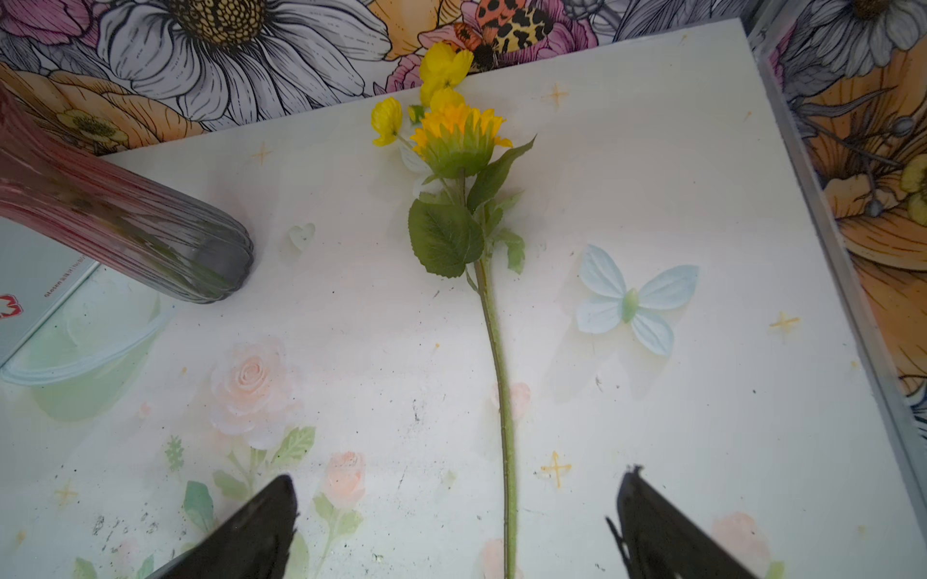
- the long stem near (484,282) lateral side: right
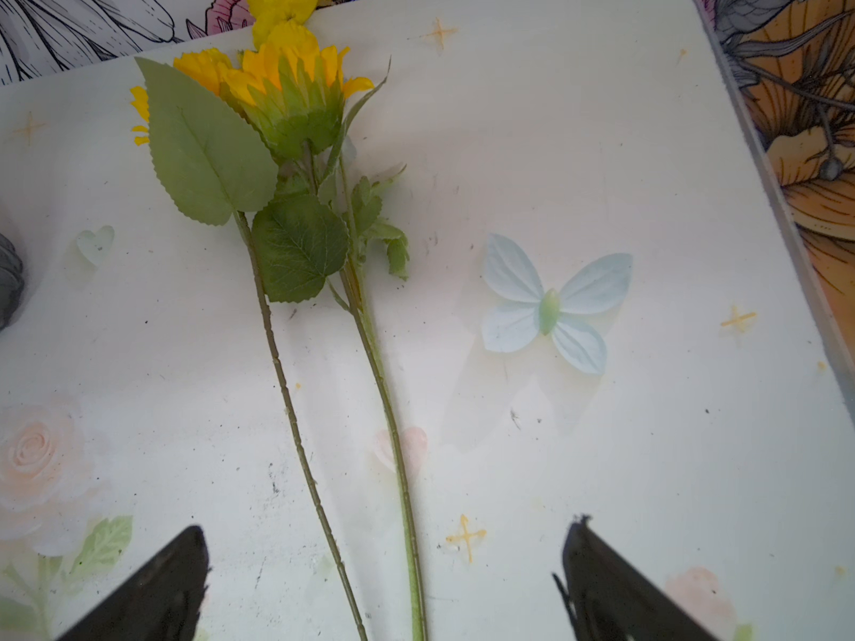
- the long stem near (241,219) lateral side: left
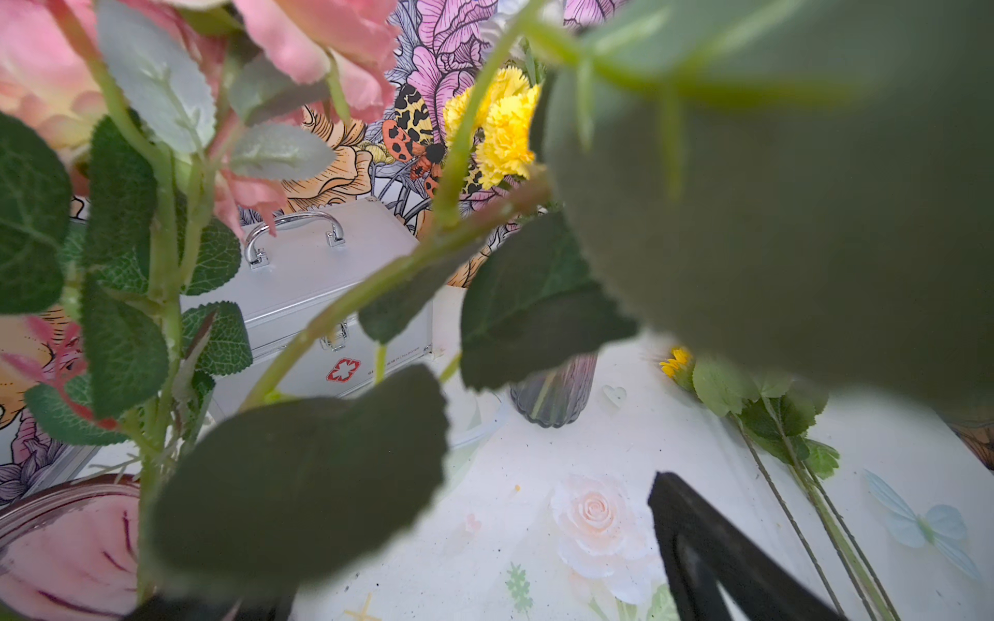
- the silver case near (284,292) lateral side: left
